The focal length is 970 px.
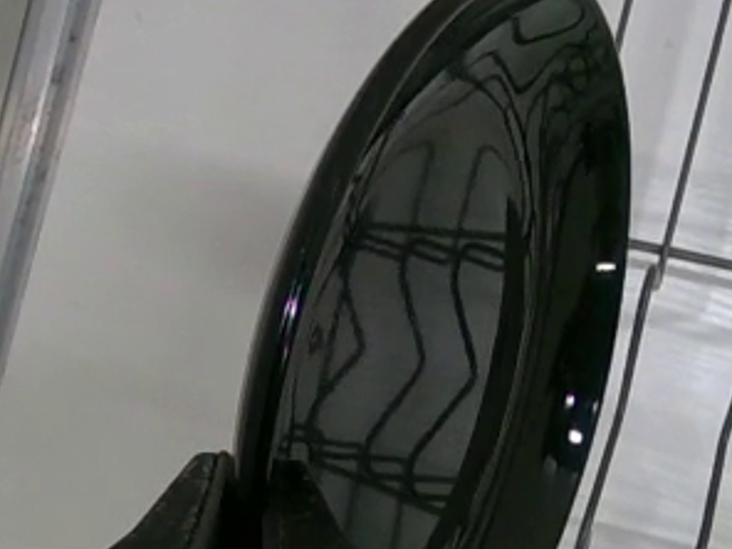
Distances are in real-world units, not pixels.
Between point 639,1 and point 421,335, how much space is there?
0.22m

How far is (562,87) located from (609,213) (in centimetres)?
4.5

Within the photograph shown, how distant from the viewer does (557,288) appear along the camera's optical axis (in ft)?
0.72

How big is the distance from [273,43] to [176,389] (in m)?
0.13

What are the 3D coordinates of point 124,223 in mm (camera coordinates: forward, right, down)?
(360, -91, -19)

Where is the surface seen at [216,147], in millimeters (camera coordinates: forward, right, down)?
(360, -56, -46)

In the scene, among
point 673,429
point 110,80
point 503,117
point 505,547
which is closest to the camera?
point 503,117

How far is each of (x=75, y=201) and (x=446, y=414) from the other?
0.22m

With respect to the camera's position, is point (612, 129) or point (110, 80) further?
point (110, 80)

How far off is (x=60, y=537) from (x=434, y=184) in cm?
24.8

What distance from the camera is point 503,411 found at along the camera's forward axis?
21.1 cm

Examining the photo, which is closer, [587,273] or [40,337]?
[587,273]

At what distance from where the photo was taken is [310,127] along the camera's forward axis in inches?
14.13

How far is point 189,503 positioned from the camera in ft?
0.38

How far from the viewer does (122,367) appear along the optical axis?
356mm

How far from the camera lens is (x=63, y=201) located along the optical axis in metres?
0.36

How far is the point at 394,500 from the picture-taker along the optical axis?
0.18 metres

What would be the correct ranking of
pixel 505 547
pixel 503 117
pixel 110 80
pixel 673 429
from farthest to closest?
pixel 110 80, pixel 673 429, pixel 505 547, pixel 503 117

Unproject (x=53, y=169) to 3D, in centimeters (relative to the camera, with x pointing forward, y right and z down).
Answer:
(36.4, -11.9, -4.0)

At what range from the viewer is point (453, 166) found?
0.581ft

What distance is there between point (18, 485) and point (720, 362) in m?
0.26

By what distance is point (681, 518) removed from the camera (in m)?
0.34

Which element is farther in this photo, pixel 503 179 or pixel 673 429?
pixel 673 429
